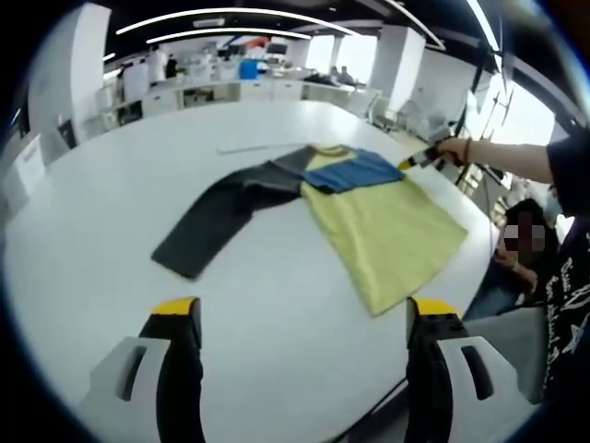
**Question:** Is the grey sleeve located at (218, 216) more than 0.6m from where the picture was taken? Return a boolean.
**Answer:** false

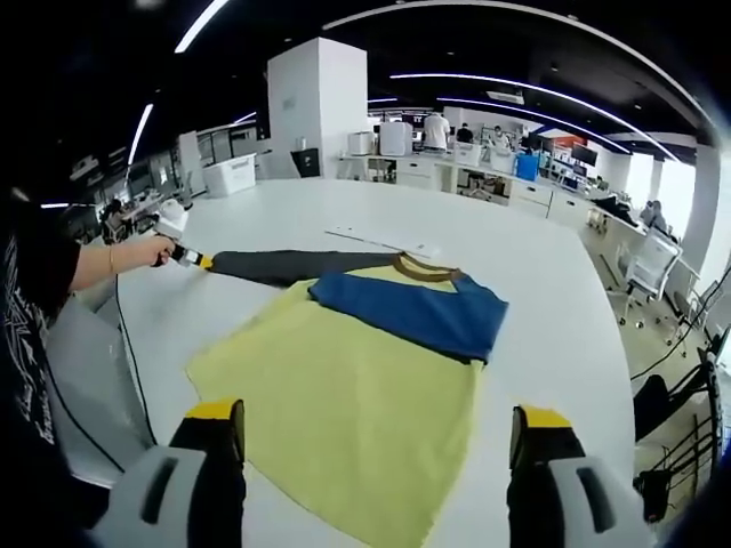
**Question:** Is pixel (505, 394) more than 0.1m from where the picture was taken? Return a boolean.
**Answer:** true

